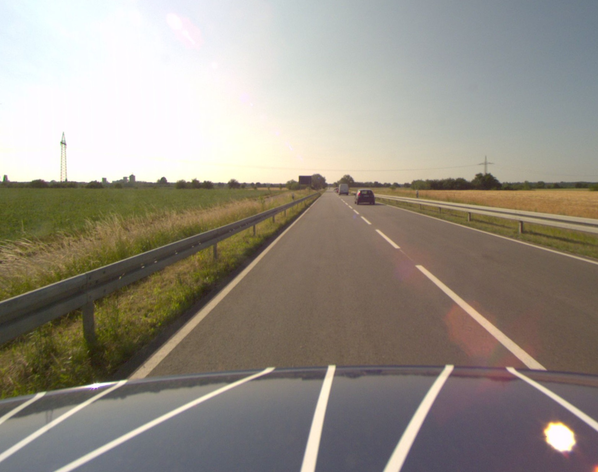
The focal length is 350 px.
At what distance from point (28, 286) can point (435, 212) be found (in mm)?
18783

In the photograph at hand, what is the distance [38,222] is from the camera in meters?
18.9

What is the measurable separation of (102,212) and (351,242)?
21.0m

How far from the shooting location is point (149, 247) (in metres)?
8.82

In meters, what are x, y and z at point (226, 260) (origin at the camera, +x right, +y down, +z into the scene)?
(-1.63, 0.55, 8.57)

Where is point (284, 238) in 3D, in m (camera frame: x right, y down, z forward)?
(-0.41, 0.06, 12.17)

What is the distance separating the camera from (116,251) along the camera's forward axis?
7.72 m

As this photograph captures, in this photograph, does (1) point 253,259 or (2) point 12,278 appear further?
(1) point 253,259

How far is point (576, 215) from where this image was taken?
19815 mm

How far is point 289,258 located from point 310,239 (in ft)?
10.1

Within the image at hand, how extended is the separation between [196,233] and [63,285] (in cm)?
554

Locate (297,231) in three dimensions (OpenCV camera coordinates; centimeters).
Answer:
(5, -19, 1382)

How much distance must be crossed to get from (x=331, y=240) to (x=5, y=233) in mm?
14349

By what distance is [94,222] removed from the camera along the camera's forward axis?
2106cm

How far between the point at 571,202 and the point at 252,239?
28264mm

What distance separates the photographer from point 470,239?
10.1 metres

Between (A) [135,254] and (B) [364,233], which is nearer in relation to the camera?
(A) [135,254]

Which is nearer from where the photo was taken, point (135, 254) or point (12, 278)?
point (12, 278)

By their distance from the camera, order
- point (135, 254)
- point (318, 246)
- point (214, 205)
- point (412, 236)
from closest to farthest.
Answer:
1. point (135, 254)
2. point (318, 246)
3. point (412, 236)
4. point (214, 205)

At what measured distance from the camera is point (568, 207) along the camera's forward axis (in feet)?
74.2

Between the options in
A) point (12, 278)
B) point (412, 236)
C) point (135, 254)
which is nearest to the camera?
point (12, 278)

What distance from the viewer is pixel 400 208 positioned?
24.8m

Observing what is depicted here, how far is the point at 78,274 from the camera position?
22.8ft
